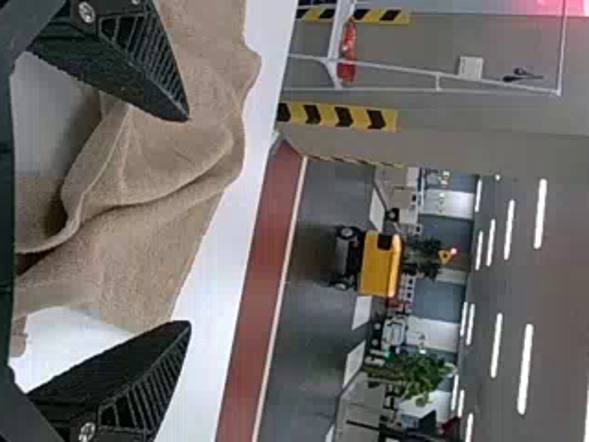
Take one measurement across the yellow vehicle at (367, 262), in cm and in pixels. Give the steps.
Actual size ≈ 72.1 cm
Endpoints: (364, 293), (371, 230)
Apparent size = √((371 − 364)² + (293 − 230)²) = 63 px
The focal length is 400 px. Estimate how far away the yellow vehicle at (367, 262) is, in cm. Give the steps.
Depth = focal length × actual size ÷ apparent size = 400 × 72.1 ÷ 63 = 457.8 cm
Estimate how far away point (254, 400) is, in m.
2.90
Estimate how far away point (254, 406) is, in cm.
291.4
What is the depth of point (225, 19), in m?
0.47
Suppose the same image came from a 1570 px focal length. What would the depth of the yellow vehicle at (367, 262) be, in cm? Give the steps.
Depth = focal length × actual size ÷ apparent size = 1570 × 72.1 ÷ 63 = 1796.8 cm
